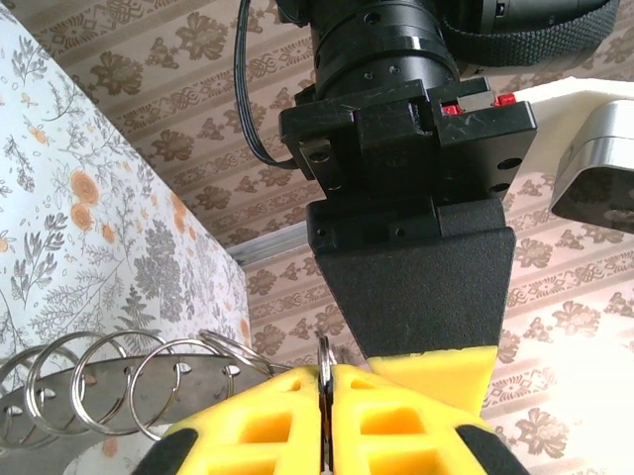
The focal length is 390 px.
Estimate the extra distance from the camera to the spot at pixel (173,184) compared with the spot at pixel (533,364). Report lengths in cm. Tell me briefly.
Around 11.3 centimetres deeper.
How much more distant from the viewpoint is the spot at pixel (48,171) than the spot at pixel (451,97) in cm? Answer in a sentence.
The spot at pixel (48,171) sits 28.2 centimetres further back.
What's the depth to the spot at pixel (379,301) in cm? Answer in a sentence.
The spot at pixel (379,301) sits about 11.3 centimetres away.
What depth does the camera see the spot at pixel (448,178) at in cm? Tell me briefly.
About 11.1 centimetres from the camera.
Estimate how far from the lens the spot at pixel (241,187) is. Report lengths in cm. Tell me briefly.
78.0 centimetres.
